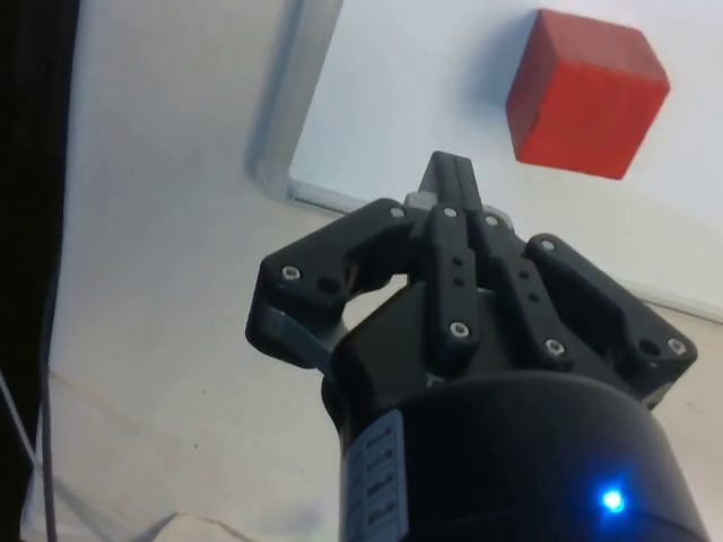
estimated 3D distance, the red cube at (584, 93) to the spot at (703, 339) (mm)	258
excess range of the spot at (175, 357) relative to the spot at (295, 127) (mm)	130
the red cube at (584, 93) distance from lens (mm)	282
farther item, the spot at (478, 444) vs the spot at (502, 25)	spot at (502, 25)
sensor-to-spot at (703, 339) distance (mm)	466
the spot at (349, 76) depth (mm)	339
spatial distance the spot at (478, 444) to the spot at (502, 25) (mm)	259
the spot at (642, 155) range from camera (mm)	367
